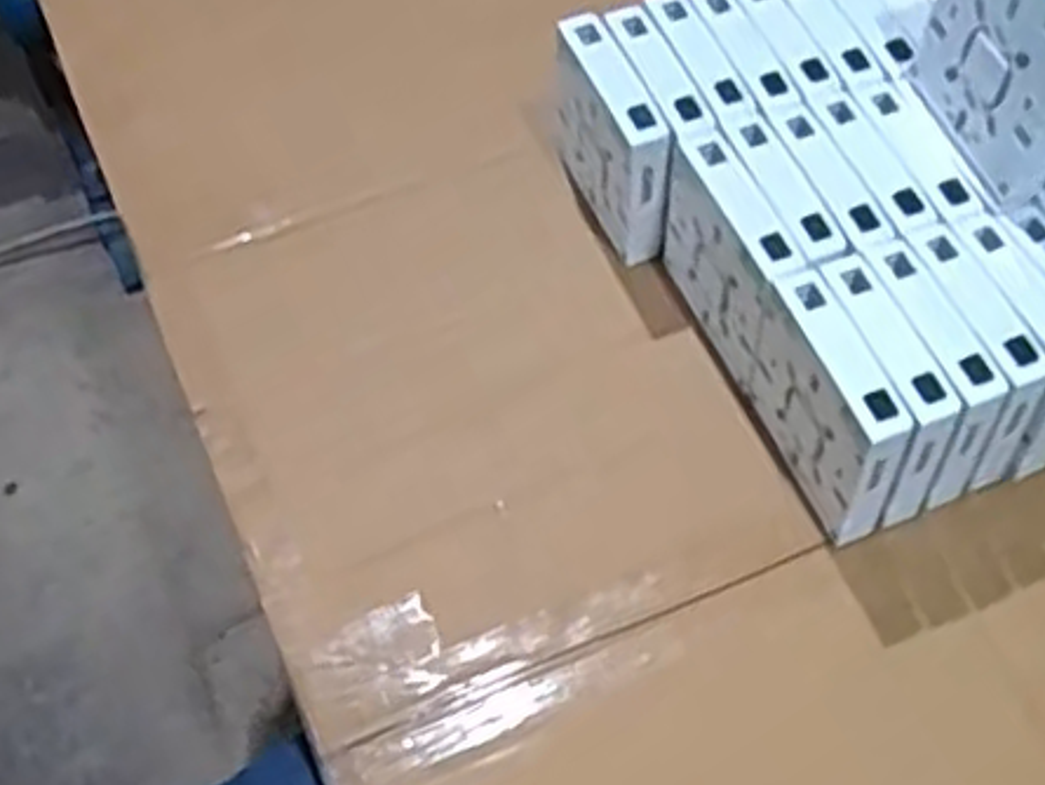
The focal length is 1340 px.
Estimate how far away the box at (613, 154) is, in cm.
64.5
